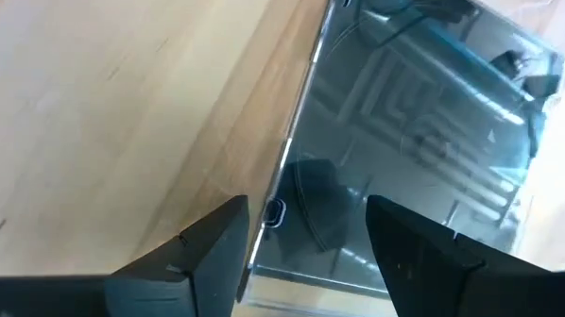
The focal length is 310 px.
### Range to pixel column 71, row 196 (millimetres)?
Looks like 92 millimetres.

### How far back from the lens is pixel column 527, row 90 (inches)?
Approximately 5.6 inches.

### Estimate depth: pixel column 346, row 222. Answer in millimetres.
Estimated at 119 millimetres.

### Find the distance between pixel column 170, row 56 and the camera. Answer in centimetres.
It's 9.8 centimetres away.

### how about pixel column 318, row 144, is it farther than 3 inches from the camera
yep

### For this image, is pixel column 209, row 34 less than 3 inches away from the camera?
nope

